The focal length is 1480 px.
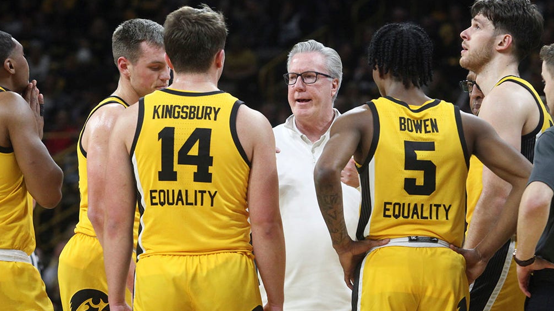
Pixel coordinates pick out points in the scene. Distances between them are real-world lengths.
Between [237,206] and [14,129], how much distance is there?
1.81 meters

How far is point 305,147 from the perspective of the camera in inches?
386

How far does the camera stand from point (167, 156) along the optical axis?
6.84m

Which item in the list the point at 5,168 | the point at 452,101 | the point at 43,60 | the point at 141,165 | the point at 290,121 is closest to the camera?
the point at 141,165

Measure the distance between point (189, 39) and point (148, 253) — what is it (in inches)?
41.1

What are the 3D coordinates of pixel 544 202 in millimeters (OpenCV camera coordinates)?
(1233, 215, 6797)

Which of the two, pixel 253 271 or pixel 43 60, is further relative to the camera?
pixel 43 60

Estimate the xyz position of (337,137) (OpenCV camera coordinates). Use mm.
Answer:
(290, -85, 7108)

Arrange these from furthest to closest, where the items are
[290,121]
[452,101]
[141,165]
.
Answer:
[452,101], [290,121], [141,165]

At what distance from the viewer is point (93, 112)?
30.0ft

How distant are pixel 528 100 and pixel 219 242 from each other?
8.07 ft

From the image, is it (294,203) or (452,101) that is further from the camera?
(452,101)

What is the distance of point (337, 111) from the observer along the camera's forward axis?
10.6m

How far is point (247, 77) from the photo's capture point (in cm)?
2705

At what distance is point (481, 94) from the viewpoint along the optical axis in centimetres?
1011

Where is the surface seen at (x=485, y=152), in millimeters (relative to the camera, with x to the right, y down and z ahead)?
(1028, -14, 7278)

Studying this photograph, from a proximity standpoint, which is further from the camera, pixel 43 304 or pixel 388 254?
pixel 43 304

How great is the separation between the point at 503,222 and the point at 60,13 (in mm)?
23674

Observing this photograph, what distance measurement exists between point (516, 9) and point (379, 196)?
2.40 m

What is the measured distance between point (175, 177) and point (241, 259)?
0.51 m

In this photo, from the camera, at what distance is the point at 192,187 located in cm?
685

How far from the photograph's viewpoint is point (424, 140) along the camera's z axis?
7138 mm

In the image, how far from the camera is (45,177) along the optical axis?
27.7ft
